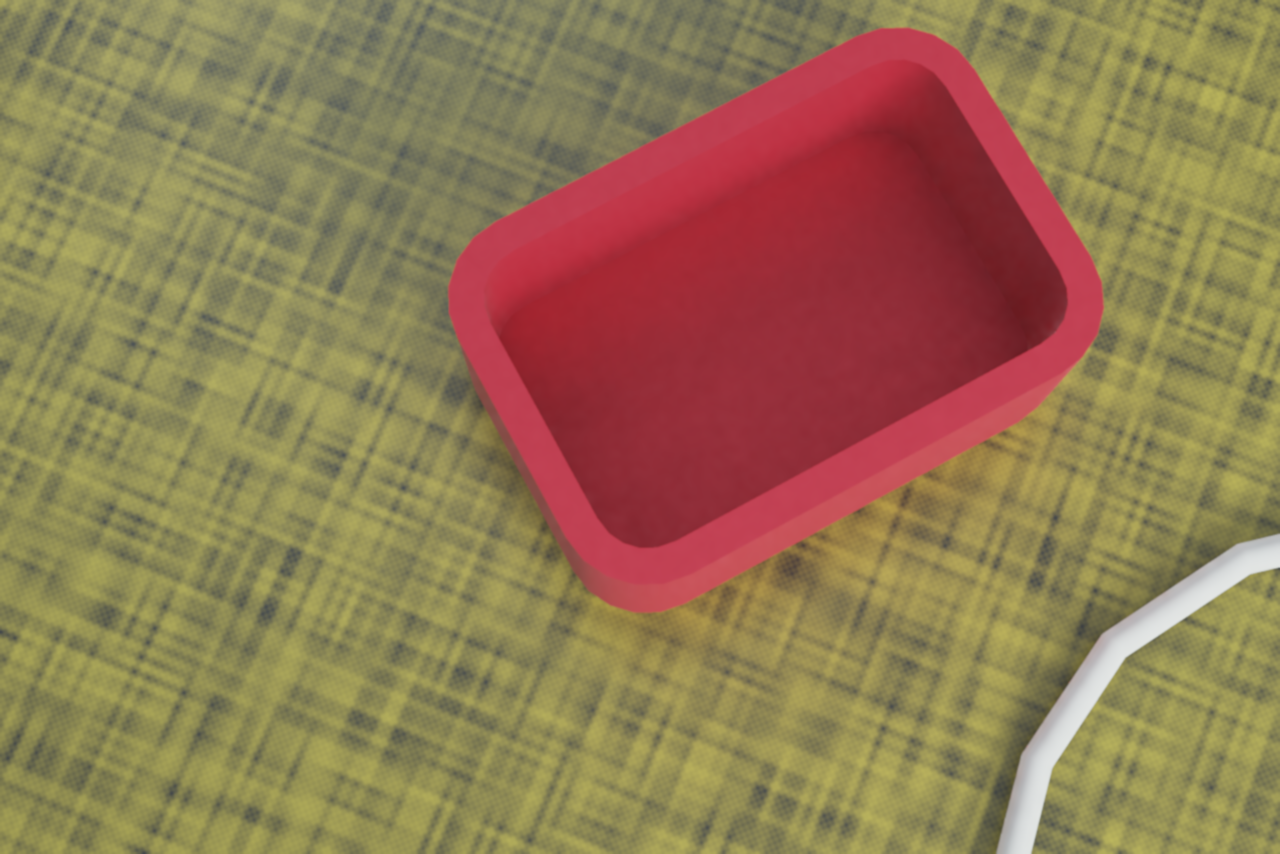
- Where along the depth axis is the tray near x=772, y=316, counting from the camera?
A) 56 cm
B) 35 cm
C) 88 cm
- B
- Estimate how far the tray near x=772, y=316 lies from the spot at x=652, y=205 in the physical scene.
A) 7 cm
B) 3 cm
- B
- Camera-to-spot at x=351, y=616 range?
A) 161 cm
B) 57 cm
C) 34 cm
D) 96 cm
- C
